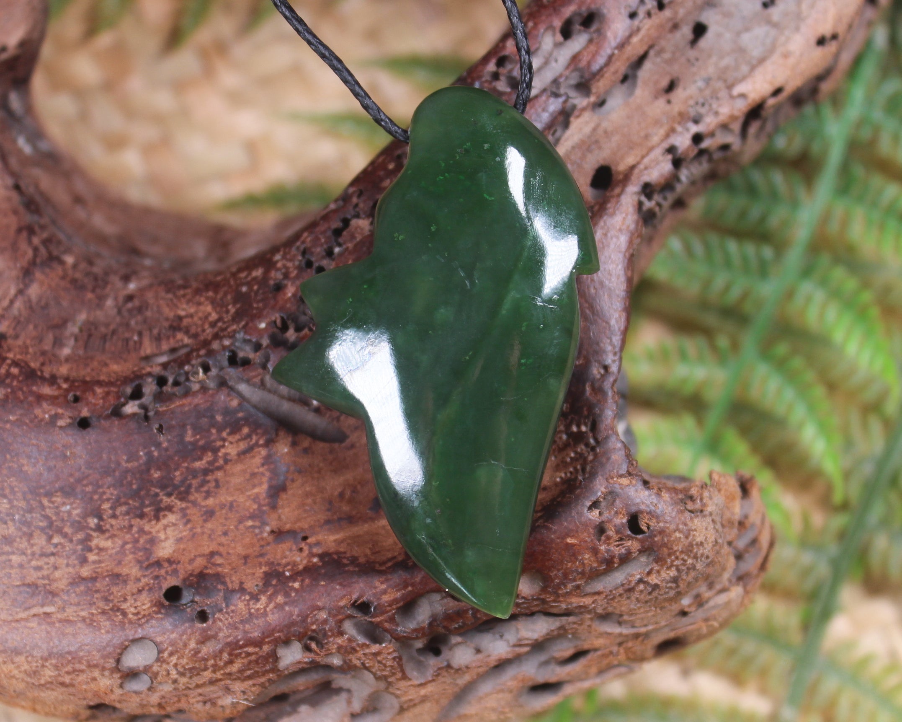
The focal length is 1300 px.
1. Before I do anything, I need to know how wide the dark green nephrite stone is. In millimetres, please. A rough figure will do. Tell me briefly.
About 28 millimetres across.
2. Along its longest axis, how long is the dark green nephrite stone, in millimetres? A rough figure will do. Tell me briefly.
I'd put the dark green nephrite stone at 55 millimetres.
